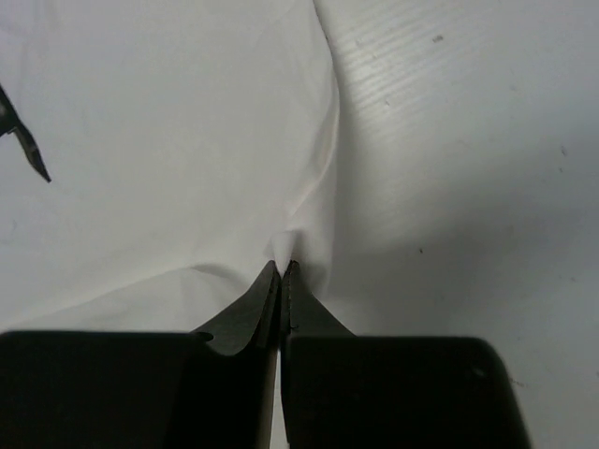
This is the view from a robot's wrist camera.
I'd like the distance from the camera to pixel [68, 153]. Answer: 0.226 m
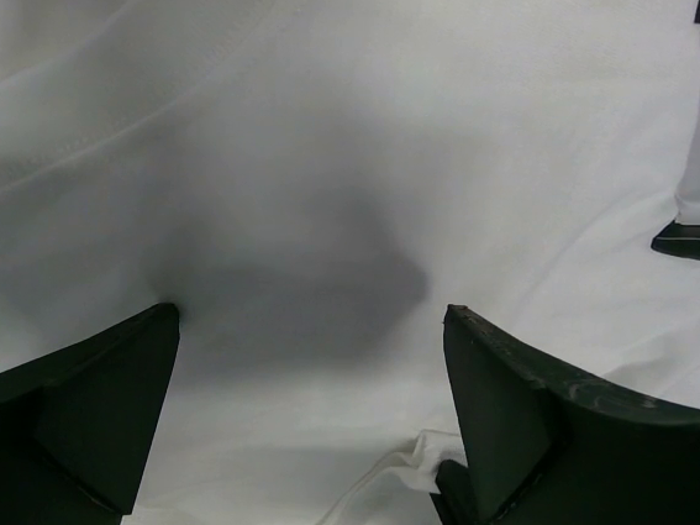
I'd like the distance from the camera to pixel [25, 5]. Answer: 0.092 m
